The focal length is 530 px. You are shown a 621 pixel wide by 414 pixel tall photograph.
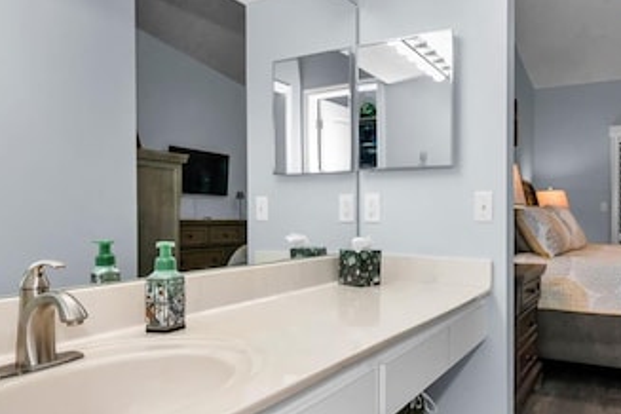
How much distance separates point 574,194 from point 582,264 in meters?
3.39

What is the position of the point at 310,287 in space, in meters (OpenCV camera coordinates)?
(0.01, 0.27, 1.72)

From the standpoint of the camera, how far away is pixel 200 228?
1383mm

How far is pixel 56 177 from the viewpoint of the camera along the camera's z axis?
3.46ft

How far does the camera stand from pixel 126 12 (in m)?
1.21

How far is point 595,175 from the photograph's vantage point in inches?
230

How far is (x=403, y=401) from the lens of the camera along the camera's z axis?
3.57 feet

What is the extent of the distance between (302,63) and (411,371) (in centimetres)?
114

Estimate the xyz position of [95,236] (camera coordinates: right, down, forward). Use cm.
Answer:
(-43, 7, 113)

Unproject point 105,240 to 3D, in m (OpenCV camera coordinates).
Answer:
(-0.42, 0.07, 1.14)

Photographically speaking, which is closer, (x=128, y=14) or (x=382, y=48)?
(x=128, y=14)

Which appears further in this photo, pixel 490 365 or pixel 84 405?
pixel 490 365

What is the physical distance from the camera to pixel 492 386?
1.75 metres

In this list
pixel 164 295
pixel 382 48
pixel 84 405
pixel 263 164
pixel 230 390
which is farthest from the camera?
pixel 382 48

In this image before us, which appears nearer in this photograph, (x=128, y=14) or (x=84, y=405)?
(x=84, y=405)

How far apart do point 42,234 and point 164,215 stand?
0.89 ft

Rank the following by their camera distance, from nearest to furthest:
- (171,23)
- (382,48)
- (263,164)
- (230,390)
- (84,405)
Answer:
(230,390) < (84,405) < (171,23) < (263,164) < (382,48)

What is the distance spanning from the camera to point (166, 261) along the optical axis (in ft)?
3.89

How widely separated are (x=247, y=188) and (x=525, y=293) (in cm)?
166

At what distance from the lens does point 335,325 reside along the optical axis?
1.15 m

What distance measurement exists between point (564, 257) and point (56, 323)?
2.93m

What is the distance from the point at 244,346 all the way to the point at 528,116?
19.0 feet

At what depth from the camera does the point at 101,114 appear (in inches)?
44.4
